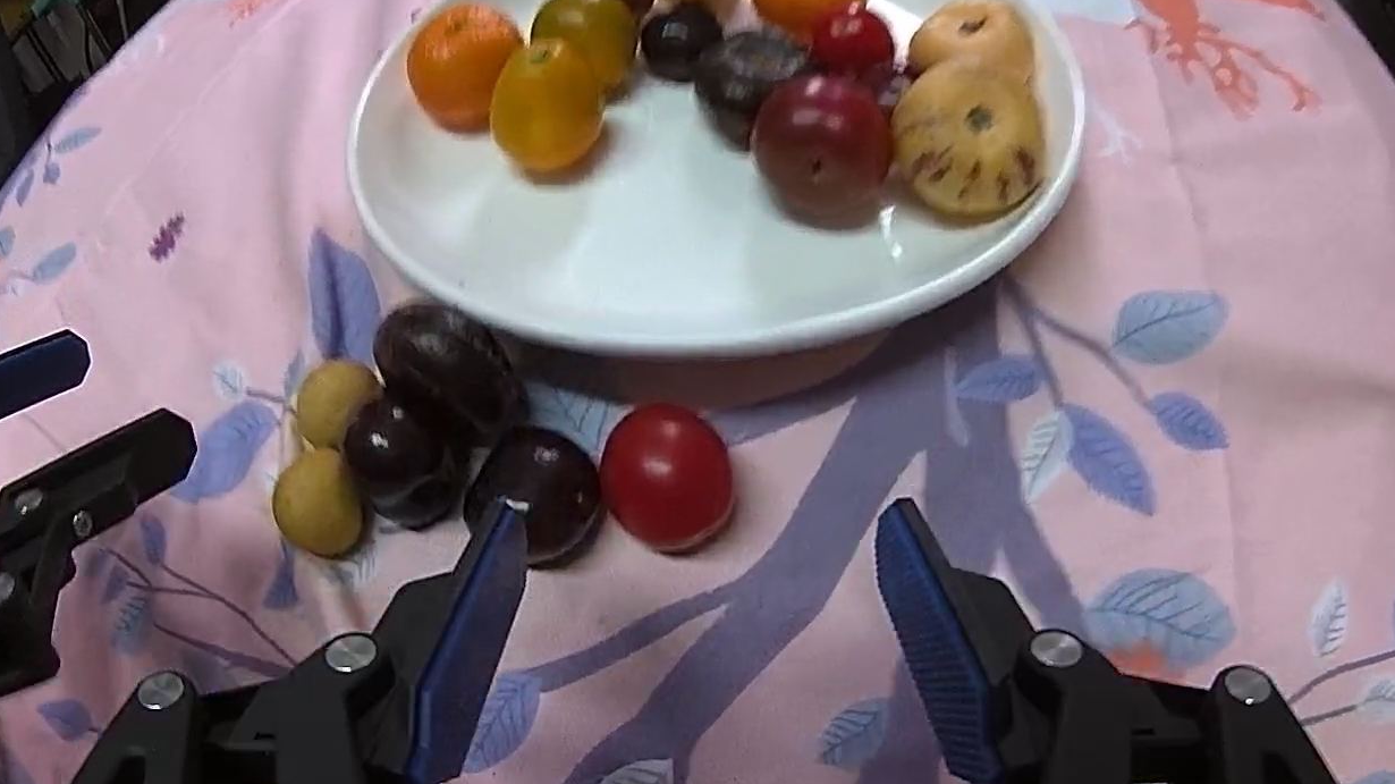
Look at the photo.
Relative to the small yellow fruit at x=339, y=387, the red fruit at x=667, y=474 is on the right in the image.
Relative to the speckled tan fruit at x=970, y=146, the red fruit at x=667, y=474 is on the left in the image.
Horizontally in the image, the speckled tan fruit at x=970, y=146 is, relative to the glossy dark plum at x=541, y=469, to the right.
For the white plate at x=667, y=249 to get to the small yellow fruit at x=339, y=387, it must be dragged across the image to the left.
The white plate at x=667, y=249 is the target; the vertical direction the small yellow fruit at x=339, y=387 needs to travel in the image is up.
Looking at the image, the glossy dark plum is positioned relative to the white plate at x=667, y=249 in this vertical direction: down.
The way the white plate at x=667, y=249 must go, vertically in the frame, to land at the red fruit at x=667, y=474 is down.
